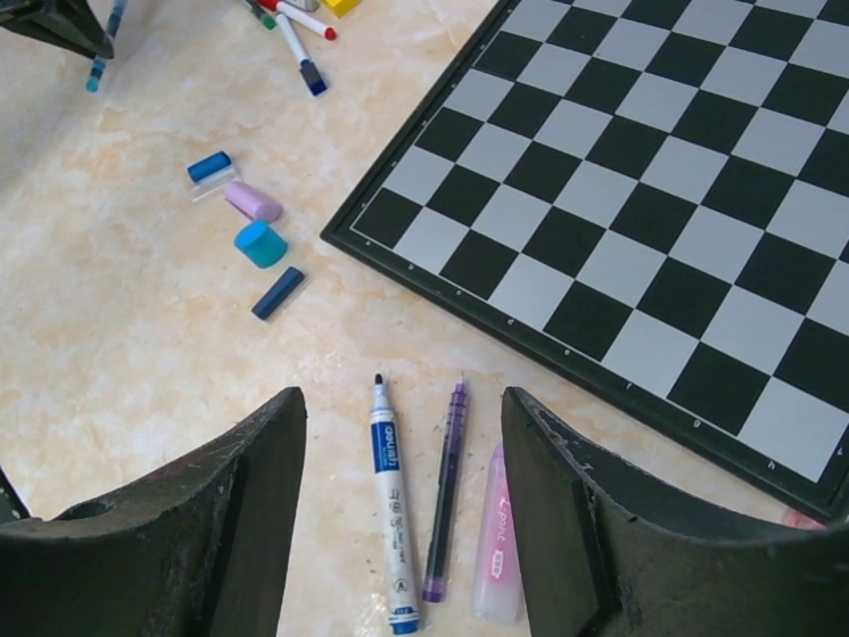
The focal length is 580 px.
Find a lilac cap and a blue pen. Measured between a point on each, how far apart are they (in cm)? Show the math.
Lilac cap: pixel (260, 209), depth: about 40.2 cm
Blue pen: pixel (97, 80), depth: about 52.4 cm
Difference across the image: about 23.5 cm
Depth difference = 52.4 - 40.2 = 12.2 cm
Distance = sqrt(difference across the image^2 + depth difference^2) = sqrt(23.5^2 + 12.2^2) = 26.5 cm
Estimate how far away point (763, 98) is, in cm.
32.8
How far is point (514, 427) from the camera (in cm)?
13.1
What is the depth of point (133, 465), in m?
0.38
